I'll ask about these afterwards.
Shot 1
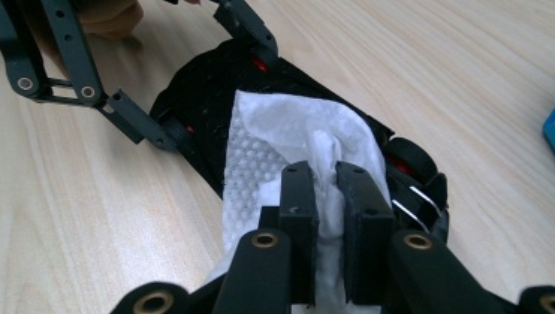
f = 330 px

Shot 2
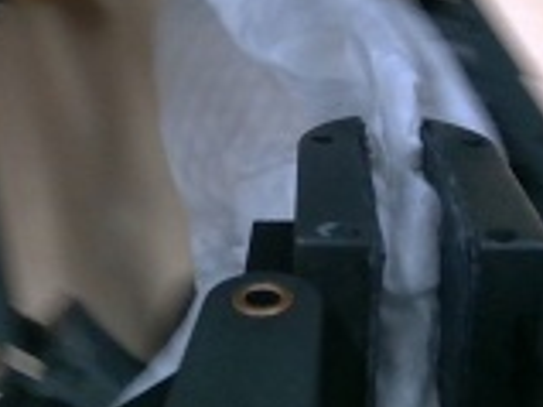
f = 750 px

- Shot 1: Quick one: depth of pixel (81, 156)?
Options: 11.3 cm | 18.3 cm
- 18.3 cm
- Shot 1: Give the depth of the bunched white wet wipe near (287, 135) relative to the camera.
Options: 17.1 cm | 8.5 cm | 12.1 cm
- 12.1 cm
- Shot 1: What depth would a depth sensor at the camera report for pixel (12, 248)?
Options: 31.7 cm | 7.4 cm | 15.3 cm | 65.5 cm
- 15.3 cm
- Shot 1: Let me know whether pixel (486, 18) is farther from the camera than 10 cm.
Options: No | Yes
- Yes
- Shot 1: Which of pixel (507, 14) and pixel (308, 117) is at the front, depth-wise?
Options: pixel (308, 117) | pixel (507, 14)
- pixel (308, 117)
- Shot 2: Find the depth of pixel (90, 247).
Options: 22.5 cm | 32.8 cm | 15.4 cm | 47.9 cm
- 15.4 cm
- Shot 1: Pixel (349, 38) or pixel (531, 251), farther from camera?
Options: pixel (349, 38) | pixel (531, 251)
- pixel (349, 38)
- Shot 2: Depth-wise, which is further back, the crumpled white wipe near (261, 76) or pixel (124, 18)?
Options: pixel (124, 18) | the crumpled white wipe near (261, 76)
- pixel (124, 18)
